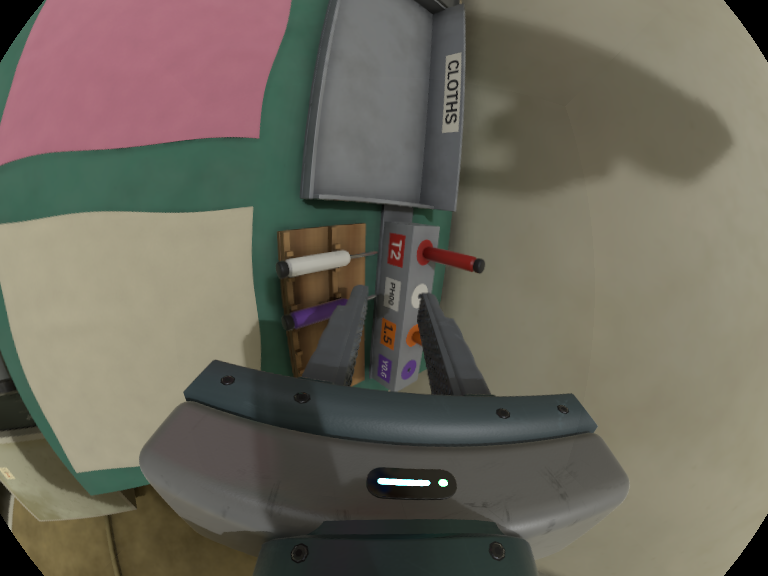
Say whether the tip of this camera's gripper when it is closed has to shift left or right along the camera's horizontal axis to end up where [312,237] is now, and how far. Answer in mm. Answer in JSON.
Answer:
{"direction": "left", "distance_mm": 75}

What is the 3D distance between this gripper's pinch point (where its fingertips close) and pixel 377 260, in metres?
0.121

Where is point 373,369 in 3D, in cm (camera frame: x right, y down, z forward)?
(-1.5, 11.3, 36.0)

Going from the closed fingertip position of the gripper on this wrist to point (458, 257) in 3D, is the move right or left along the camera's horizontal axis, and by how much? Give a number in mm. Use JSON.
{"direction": "right", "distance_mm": 68}

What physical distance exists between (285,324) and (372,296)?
0.105 meters

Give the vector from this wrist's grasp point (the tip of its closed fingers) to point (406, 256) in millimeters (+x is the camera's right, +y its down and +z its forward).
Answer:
(17, -46, 80)

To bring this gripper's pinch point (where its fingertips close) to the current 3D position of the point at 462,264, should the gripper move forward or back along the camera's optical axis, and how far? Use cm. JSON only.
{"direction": "forward", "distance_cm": 5.0}

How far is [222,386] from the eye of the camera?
0.064 metres

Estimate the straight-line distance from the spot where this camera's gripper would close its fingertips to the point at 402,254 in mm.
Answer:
97

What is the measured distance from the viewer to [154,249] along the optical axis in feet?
0.493

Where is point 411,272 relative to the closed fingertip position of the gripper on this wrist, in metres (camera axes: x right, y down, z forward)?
(0.023, -0.029, 0.083)

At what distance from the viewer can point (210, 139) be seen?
157 mm

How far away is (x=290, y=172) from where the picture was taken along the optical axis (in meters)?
0.215

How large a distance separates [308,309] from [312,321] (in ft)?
0.039

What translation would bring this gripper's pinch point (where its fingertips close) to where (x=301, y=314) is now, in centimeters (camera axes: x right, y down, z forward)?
(-8.2, 1.2, 2.8)

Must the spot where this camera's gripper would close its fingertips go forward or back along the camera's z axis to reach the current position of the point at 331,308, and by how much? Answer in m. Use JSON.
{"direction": "forward", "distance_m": 0.048}

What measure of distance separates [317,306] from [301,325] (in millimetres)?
25

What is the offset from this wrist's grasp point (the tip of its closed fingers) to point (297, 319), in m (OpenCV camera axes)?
(-0.085, 0.016, 0.023)

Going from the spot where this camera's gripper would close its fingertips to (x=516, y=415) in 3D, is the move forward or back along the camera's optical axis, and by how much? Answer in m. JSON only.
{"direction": "back", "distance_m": 0.140}

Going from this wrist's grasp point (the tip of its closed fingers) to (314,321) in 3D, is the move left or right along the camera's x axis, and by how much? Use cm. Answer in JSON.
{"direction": "left", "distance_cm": 7.2}
